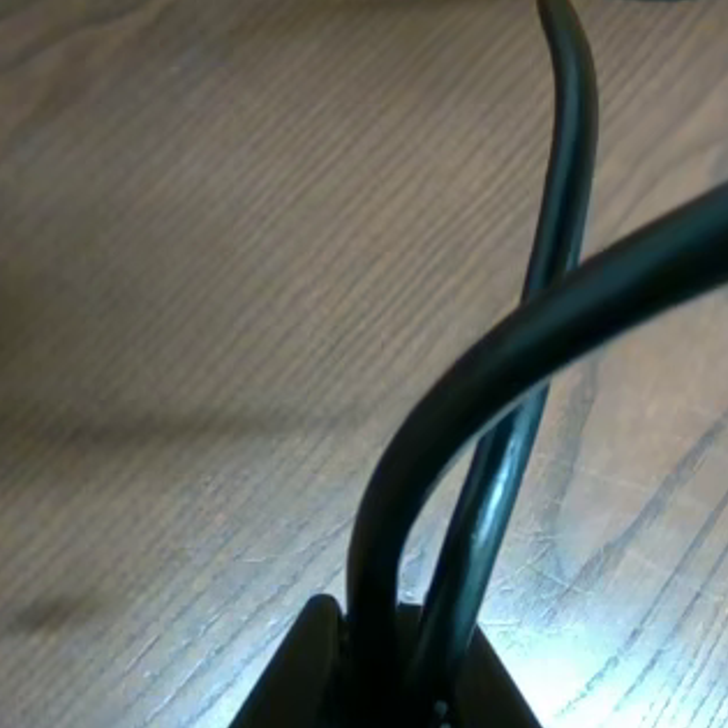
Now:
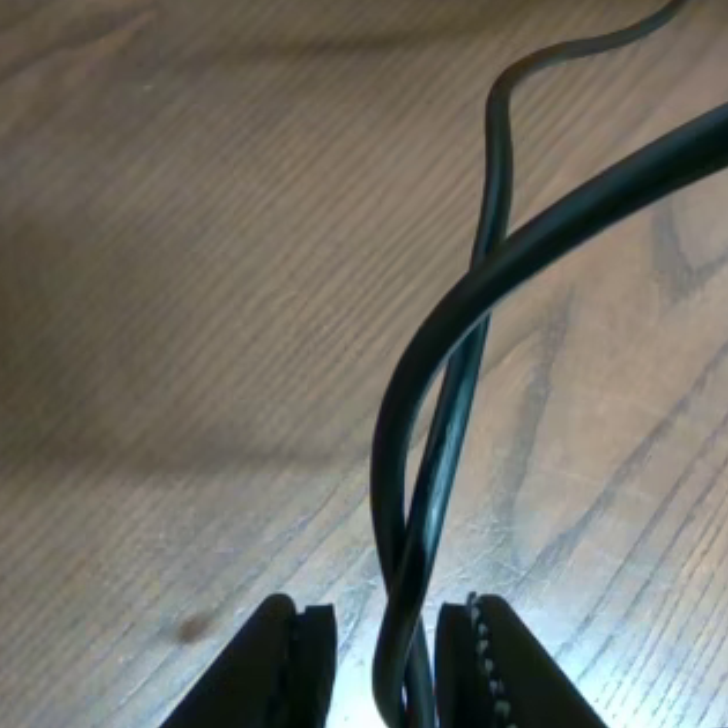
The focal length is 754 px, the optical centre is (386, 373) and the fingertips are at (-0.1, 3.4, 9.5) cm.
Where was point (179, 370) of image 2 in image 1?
[207, 369]
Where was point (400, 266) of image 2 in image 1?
[441, 259]
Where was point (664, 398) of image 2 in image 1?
[717, 400]
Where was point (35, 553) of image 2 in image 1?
[58, 562]
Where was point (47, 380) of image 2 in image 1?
[70, 378]
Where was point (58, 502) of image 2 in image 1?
[82, 508]
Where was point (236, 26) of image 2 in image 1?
[270, 0]
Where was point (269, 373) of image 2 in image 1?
[302, 372]
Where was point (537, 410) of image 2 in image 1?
[583, 412]
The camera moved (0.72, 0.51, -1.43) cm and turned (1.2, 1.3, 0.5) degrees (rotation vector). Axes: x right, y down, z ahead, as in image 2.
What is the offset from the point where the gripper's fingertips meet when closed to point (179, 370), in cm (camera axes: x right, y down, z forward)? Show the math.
In image 1: (207, 369)
Lens distortion: small
Corrected for the turn = (207, 369) rotated by (-1.2, -1.3, -0.5) degrees = (189, 386)
Disparity in y = 386 - 370 = 16 px
Pixels from centre = 386 - 373 = 13 px
Depth = (focal length * move down - pixels from centre * move ahead) / disparity = (754 * 0.51 - 13 * (-1.43)) / 16 = (384.54 - (-18.59)) / 16 = 403.13 / 16 = 25.2 cm
Right of the camera = (x - centre x) * depth / focal length = (179 - 386) * 25.2 / 754 = -6.9 cm
Down from the camera = (y - centre y) * depth / focal length = (370 - 373) * 25.2 / 754 = -0.1 cm
Offset = (right, down, depth) - fingertips = (-6.9, -0.1, 25.2) - (-0.1, 3.4, 9.5) = (-6.8, -3.5, 15.7) cm
Is that point where the fingertips would close? no
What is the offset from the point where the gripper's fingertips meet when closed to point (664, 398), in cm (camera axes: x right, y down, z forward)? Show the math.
In image 1: (717, 400)
Lens distortion: small
Corrected for the turn = (717, 400) rotated by (-1.2, -1.3, -0.5) degrees = (697, 413)
Disparity in x = 697 - 664 = 33 px
Pixels from centre = 697 - 386 = 311 px
Depth = (focal length * move right - pixels from centre * move ahead) / disparity = (754 * 0.72 - 311 * (-1.43)) / 33 = (542.88 - (-444.73)) / 33 = 987.61 / 33 = 29.9 cm
Right of the camera = (x - centre x) * depth / focal length = (664 - 386) * 29.9 / 754 = 11.0 cm
Down from the camera = (y - centre y) * depth / focal length = (398 - 373) * 29.9 / 754 = 1.0 cm
Offset = (right, down, depth) - fingertips = (11.0, 1.0, 29.9) - (-0.1, 3.4, 9.5) = (11.1, -2.4, 20.4) cm
Is that point where the fingertips would close? no
